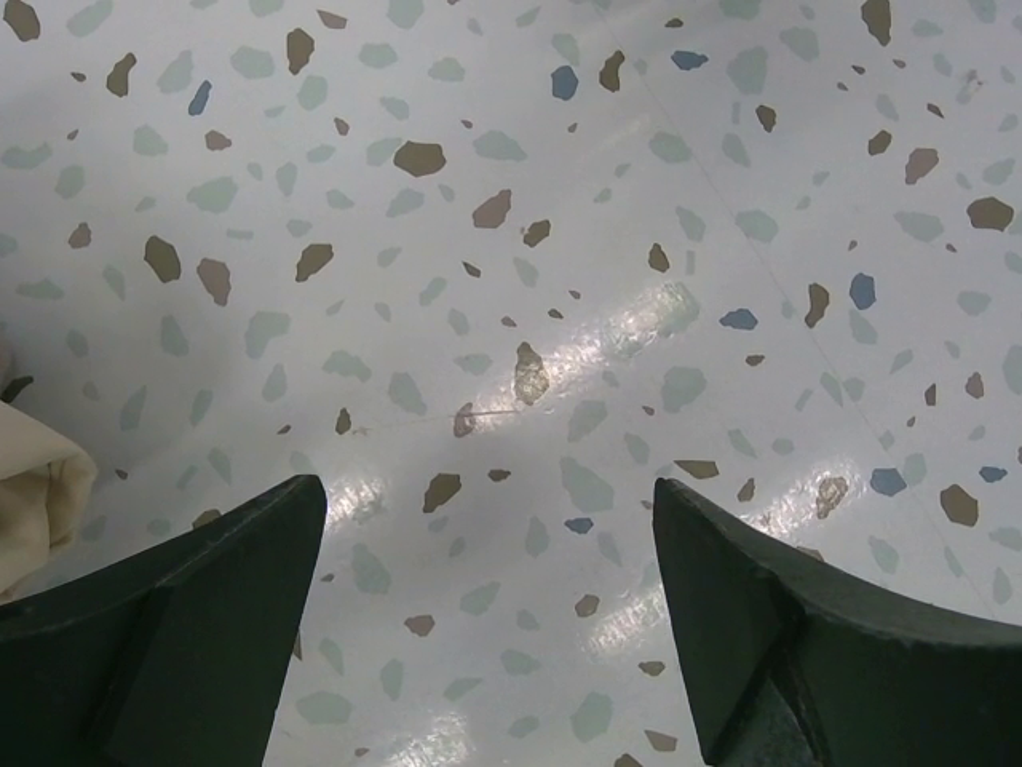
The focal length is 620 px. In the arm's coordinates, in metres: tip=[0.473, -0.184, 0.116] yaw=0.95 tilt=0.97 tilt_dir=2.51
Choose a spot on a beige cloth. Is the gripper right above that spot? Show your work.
Beige cloth: at (58, 483)
Spot straight below the gripper: (492, 482)
Offset right in the picture ≈ -0.108 m
Offset up in the picture ≈ 0.001 m
Picture right, in the arm's axes = (cos(yaw), sin(yaw)) = (cos(0.95), sin(0.95)) = (0.582, 0.813)
Picture up, in the arm's axes = (-sin(yaw), cos(yaw)) = (-0.813, 0.582)
Move = offset right · picture right + offset up · picture up = -0.108 · (0.582, 0.813) + 0.001 · (-0.813, 0.582) = (-0.064, -0.087) m
New position = tip + move = (0.473, -0.184) + (-0.064, -0.087) = (0.409, -0.271) m
Length of the move = √((-0.064)² + (-0.087)²) = 0.108 m
Lined up (within 0.02 m)? 0.108 ≥ 0.02, so no
